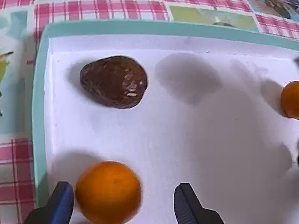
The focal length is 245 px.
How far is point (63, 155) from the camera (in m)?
0.143
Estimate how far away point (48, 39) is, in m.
0.151
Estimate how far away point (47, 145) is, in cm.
13.9
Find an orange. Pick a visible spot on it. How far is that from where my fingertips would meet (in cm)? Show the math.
Where the fingertips would meet: at (120, 186), depth: about 13.1 cm
Orange: at (108, 193), depth: about 11.1 cm
Ahead = object depth - fingertip depth = 11.1 - 13.1 = -2.0 cm
Right of the fingertips: about -0.6 cm
Down from the fingertips: about -0.2 cm
Straight-line distance = sqrt(ahead^2 + right^2 + down^2) = sqrt((-2.0)^2 + (-0.6)^2 + (-0.2)^2) = 2.1 cm
